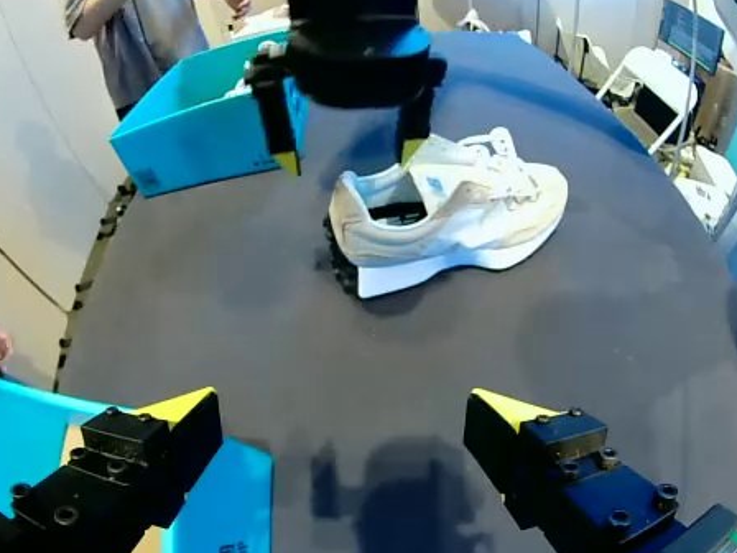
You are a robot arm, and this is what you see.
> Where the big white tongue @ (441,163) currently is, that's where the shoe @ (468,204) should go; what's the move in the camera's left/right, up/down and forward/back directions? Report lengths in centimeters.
left: 1.4 centimetres; up: 4.7 centimetres; forward: 3.2 centimetres
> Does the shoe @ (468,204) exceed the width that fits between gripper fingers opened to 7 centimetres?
yes
